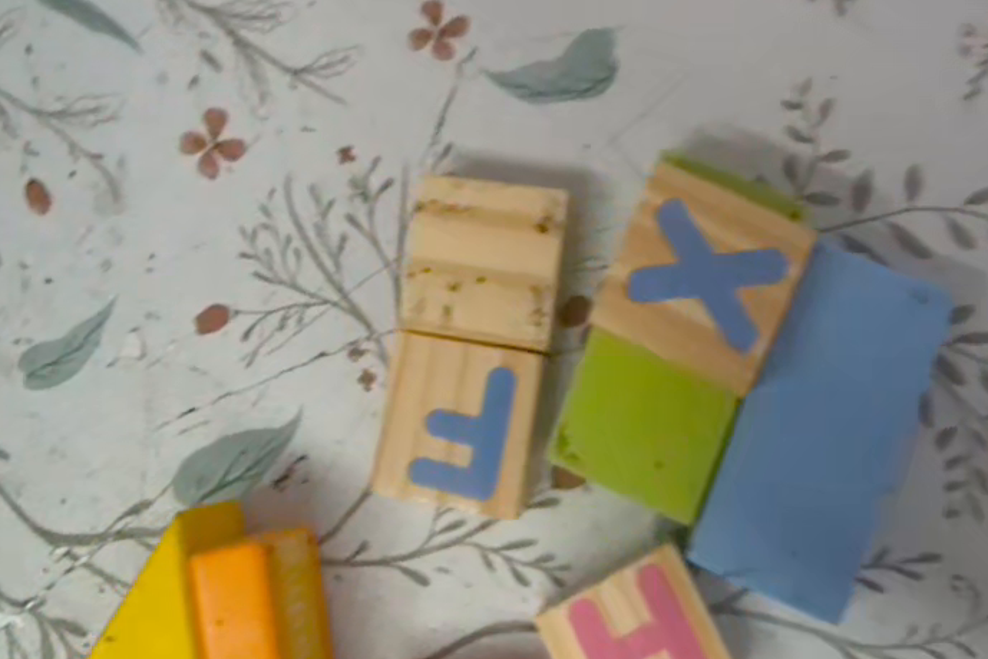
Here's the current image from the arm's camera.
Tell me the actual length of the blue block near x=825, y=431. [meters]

0.060 meters, roughly.

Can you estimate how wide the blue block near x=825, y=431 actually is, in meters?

Somewhere near 0.030 meters.

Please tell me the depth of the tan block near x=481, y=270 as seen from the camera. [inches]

Somewhere near 7.4 inches.

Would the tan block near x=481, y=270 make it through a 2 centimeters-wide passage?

No

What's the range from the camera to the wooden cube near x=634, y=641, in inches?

Depth: 7.0 inches.

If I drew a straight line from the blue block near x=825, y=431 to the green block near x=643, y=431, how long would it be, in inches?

The distance is about 1.3 inches.

